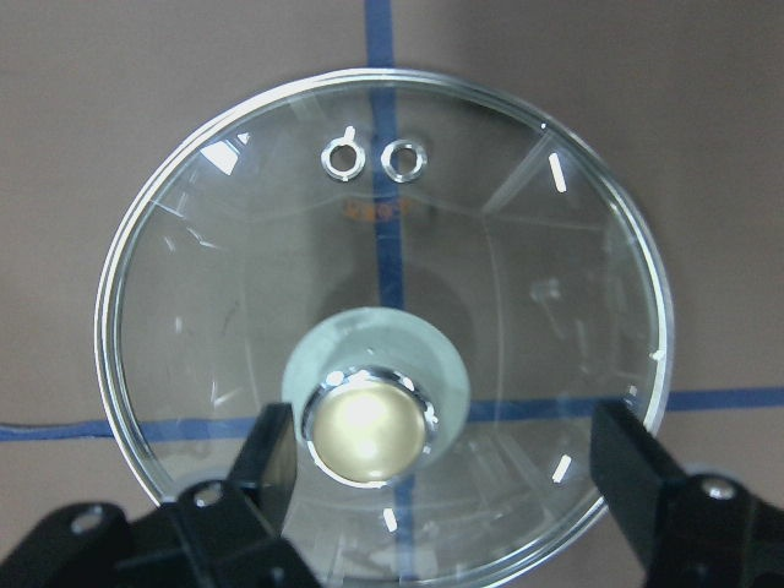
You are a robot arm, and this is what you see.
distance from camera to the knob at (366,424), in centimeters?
18 centimetres
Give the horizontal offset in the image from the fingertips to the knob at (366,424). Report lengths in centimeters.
left 2 centimetres
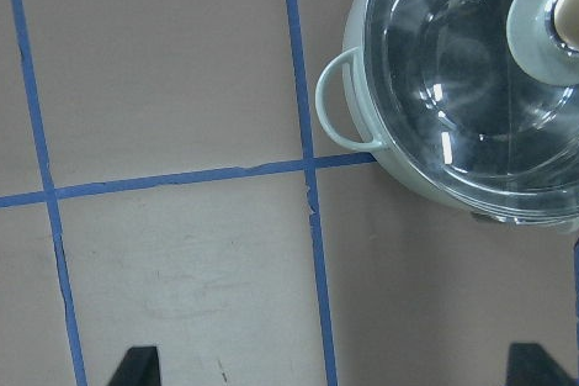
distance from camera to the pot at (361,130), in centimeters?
44 centimetres
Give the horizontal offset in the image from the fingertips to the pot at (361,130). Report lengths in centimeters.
right 4 centimetres
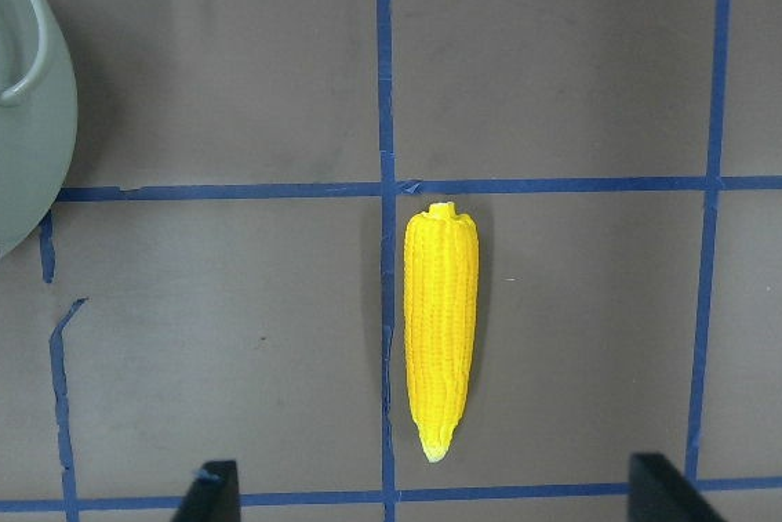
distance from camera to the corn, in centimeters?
43 centimetres
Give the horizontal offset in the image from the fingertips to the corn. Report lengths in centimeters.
right 3 centimetres
